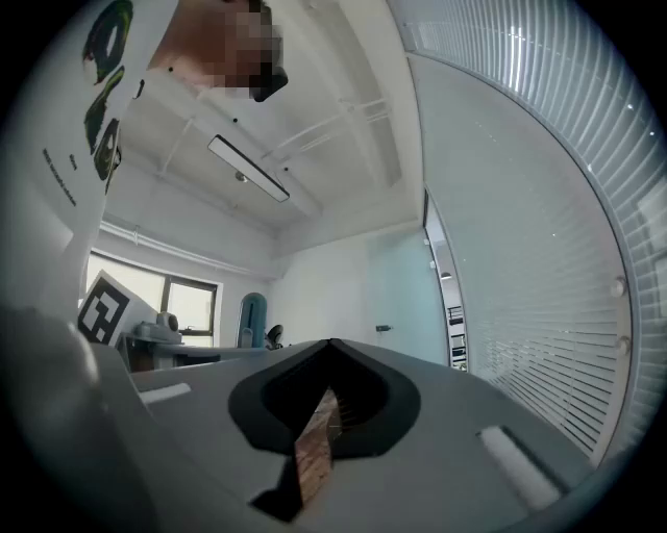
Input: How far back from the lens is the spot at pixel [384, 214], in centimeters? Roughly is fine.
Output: About 262 centimeters.
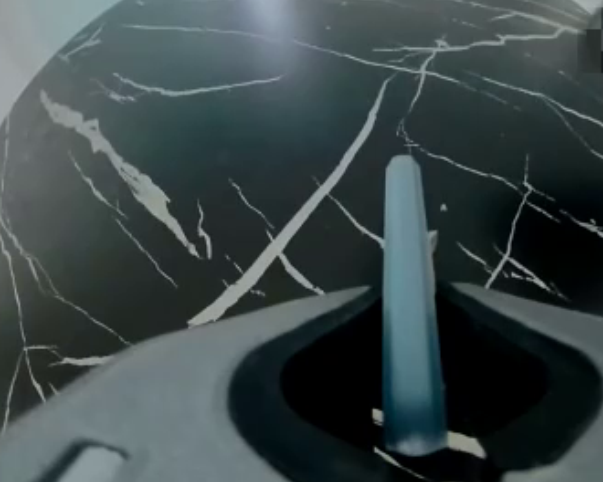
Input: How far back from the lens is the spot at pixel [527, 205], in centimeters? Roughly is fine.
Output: About 11 centimeters.
